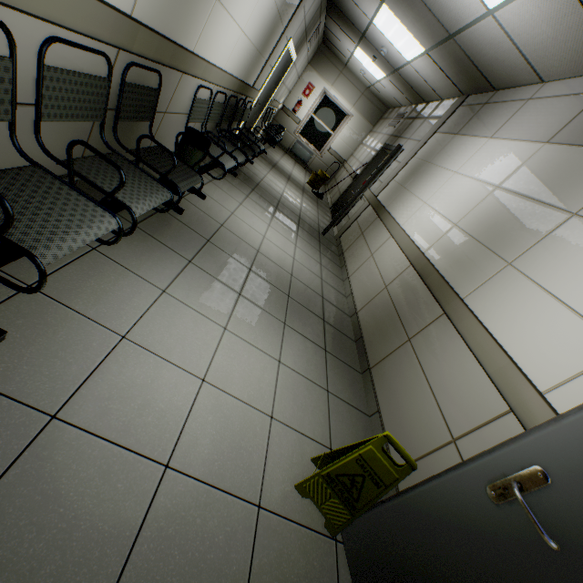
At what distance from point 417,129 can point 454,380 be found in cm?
589

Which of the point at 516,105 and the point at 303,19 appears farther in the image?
the point at 303,19

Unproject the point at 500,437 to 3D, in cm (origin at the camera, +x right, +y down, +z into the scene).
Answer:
(119, 83, 166)

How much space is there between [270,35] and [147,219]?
364cm

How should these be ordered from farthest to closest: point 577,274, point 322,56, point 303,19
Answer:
point 322,56 > point 303,19 > point 577,274

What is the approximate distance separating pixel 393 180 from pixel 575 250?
4045 millimetres

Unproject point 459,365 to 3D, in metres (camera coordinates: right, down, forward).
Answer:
(1.23, 0.54, 2.13)

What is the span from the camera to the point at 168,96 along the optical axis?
2.65 meters

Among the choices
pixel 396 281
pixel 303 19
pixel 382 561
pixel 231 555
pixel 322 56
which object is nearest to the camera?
pixel 231 555

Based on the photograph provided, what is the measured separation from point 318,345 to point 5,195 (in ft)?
7.75

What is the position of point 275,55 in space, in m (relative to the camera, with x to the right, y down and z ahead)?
(-0.27, -4.05, 4.99)

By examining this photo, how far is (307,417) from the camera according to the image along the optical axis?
206 centimetres

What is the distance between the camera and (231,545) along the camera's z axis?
125 cm

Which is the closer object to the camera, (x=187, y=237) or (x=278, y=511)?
(x=278, y=511)

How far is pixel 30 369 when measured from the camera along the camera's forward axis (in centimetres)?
123

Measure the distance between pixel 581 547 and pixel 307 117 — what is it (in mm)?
11958

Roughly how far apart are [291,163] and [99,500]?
408 inches

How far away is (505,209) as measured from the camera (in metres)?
2.66

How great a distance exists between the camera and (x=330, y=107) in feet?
34.2

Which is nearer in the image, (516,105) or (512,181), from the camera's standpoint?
(512,181)

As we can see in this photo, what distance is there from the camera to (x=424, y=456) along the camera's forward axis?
1.96m

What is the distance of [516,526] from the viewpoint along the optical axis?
1.06m

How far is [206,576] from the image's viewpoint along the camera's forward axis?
112 cm
